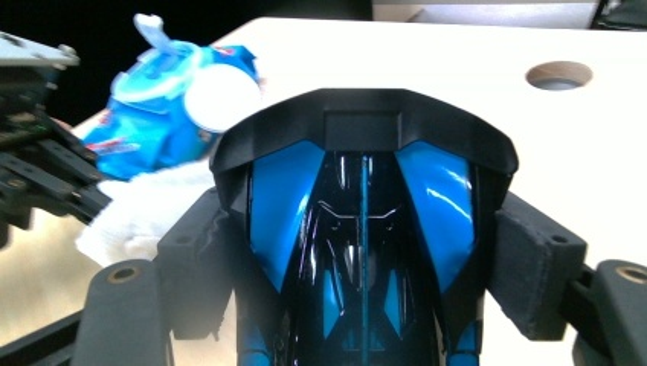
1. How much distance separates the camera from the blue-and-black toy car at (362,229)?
approx. 7.6 centimetres
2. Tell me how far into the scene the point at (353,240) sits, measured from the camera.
approx. 7.6 centimetres
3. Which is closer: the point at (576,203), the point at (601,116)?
the point at (576,203)
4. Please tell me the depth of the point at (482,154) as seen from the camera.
approx. 7.2 centimetres
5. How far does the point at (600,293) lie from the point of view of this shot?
approx. 5.8 centimetres
